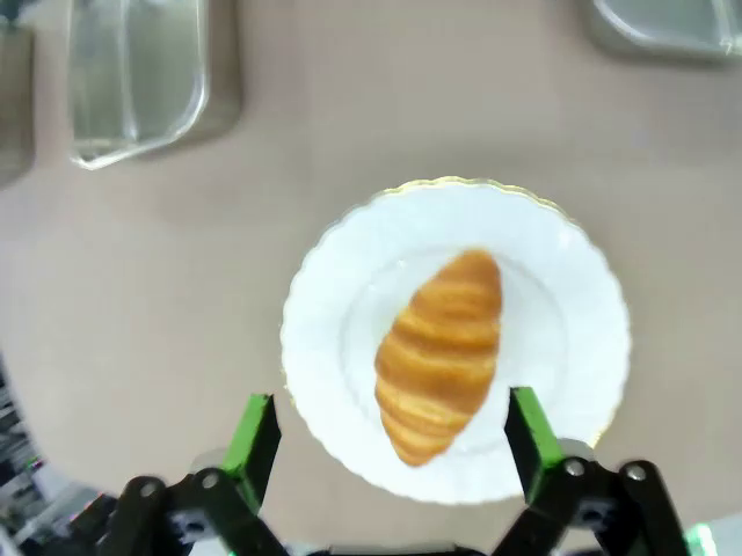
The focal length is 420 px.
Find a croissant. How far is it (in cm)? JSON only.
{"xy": [439, 353], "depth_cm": 21.7}
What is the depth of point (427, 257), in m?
0.240
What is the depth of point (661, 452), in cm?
24.3
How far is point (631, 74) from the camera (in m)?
0.190
